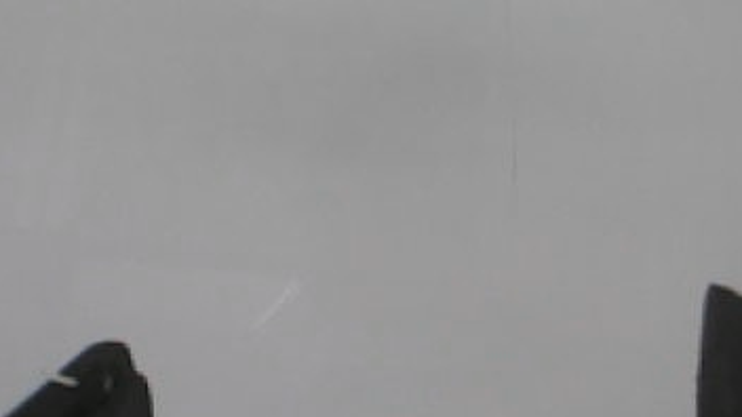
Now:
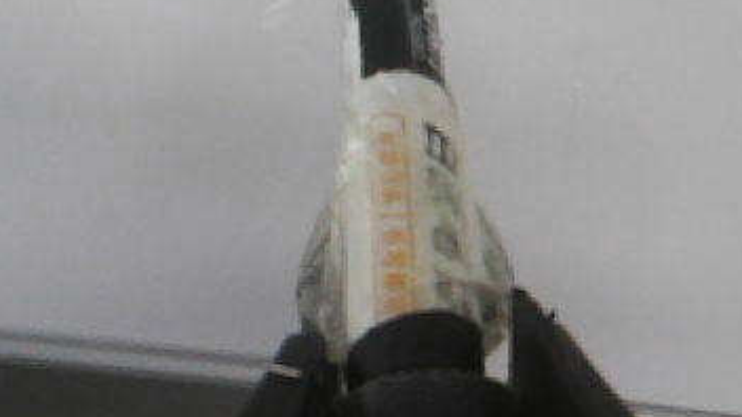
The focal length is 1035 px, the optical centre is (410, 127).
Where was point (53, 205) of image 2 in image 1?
[71, 313]
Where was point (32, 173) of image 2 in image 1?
[56, 279]
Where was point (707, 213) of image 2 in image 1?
[632, 272]
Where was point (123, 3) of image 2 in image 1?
[149, 100]
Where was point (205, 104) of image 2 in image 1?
[209, 192]
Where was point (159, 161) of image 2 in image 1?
[167, 255]
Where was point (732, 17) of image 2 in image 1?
[617, 78]
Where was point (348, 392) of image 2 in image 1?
on the gripper
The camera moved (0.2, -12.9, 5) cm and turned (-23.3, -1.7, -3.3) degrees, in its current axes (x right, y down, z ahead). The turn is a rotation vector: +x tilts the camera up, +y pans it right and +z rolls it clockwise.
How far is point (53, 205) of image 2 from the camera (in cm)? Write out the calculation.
Match in image 1: (71, 313)
Lens distortion: small
With the camera's turn undone = (71, 313) rotated by (23.3, 1.7, 3.3) degrees = (103, -133)
Shift in y = -133 - 205 = -338 px
Pixels from centre = -133 - 127 = -260 px
Depth = (focal length * move down - pixels from centre * move ahead) / shift = (1035 * (-12.9) - (-260) * 5) / (-338) = (-13351.5 - (-1300)) / (-338) = -12051.5 / (-338) = 35.7 cm
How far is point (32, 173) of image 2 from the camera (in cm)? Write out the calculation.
Match in image 1: (56, 279)
Lens distortion: small
With the camera's turn undone = (56, 279) rotated by (23.3, 1.7, 3.3) degrees = (85, -169)
Shift in y = -169 - 173 = -342 px
Pixels from centre = -169 - 127 = -296 px
Depth = (focal length * move down - pixels from centre * move ahead) / shift = (1035 * (-12.9) - (-296) * 5) / (-342) = (-13351.5 - (-1480)) / (-342) = -11871.5 / (-342) = 34.7 cm
